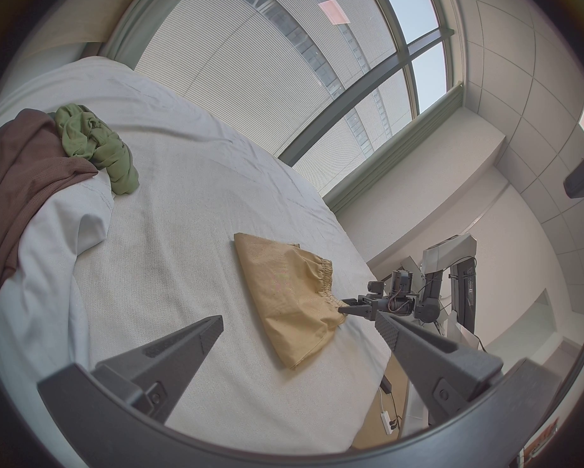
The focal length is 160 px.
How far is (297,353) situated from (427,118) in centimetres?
254.1

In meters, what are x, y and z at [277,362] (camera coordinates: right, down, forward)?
(-0.024, 0.199, 0.215)

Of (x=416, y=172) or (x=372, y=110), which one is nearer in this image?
(x=372, y=110)

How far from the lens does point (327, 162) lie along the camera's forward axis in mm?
1621

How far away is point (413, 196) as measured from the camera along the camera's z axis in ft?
5.50

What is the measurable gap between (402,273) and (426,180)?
1.99m

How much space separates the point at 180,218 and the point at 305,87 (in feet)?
4.58

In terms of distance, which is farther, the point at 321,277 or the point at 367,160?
the point at 367,160

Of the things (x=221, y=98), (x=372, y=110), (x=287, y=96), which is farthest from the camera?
(x=372, y=110)

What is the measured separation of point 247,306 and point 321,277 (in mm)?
202

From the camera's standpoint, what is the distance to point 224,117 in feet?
3.22

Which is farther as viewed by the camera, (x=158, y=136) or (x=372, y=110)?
(x=372, y=110)

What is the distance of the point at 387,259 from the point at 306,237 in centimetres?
220.0

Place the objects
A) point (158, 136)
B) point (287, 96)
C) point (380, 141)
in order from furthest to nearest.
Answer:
point (380, 141) > point (287, 96) > point (158, 136)

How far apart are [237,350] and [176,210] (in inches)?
9.86

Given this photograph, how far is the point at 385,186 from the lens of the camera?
74.25 inches

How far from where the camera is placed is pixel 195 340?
62 mm

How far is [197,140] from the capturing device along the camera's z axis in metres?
0.46

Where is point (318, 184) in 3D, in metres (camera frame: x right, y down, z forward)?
(0.300, -0.571, 1.817)

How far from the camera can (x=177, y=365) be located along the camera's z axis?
47mm

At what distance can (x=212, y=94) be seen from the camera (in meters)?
0.82

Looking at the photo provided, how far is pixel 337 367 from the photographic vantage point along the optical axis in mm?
284

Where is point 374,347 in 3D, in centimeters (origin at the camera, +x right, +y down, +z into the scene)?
(27.3, 37.6, 43.6)
